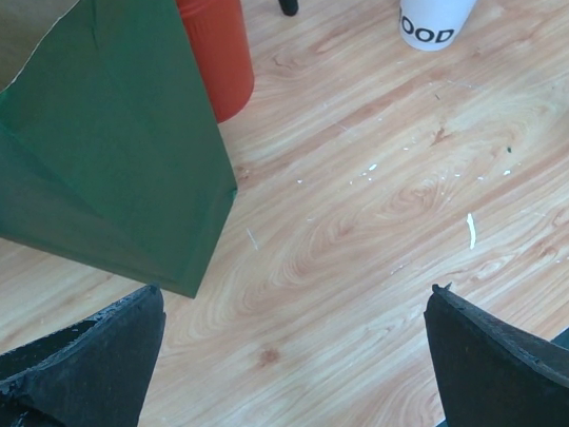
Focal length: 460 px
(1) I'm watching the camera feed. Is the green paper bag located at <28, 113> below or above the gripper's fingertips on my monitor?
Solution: Above.
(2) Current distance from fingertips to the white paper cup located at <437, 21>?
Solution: 40.4 centimeters.
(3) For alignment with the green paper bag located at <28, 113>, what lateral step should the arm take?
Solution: Left 9.1 centimeters.
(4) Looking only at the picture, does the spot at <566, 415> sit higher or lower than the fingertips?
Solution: Lower.
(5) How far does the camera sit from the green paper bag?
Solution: 15.4 centimeters.
